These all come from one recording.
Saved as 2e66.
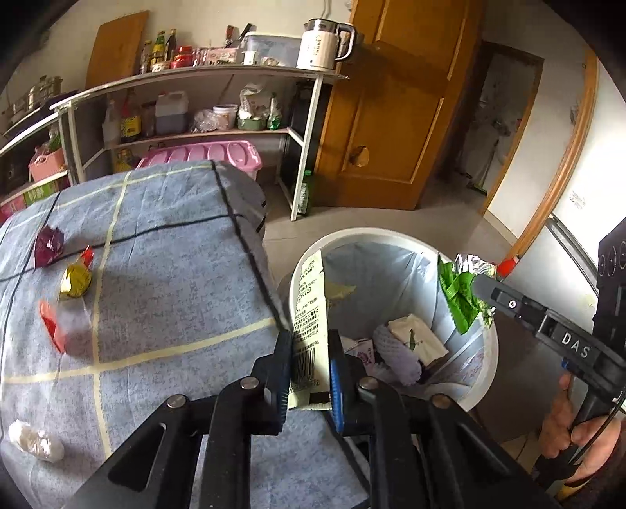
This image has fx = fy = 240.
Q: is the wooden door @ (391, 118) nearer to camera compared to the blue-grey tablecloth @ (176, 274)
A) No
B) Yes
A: A
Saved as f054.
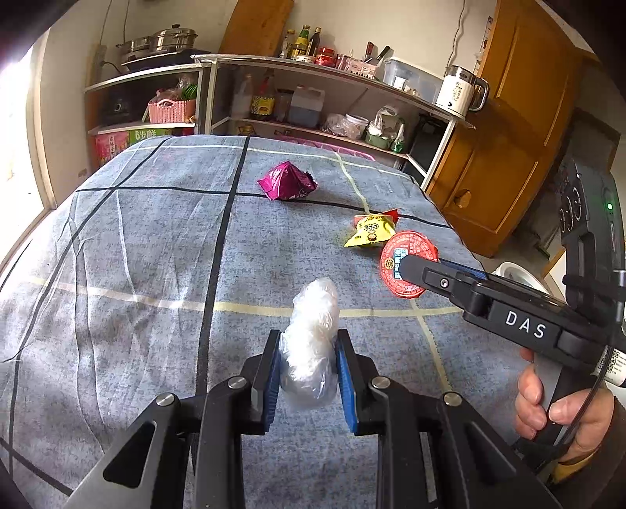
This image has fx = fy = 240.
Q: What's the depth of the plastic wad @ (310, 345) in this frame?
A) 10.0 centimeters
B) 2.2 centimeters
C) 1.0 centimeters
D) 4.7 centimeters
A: A
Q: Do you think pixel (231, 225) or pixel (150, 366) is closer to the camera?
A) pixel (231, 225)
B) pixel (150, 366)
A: B
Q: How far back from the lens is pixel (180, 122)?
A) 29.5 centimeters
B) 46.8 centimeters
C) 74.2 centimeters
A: C
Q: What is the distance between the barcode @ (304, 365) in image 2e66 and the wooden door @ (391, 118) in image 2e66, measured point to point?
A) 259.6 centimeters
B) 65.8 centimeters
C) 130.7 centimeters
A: C
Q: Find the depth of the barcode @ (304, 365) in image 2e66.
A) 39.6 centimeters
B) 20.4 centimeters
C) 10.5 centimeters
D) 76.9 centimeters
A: C
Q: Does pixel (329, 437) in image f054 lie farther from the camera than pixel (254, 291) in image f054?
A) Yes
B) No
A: B
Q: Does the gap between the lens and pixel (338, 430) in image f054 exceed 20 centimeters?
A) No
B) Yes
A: A
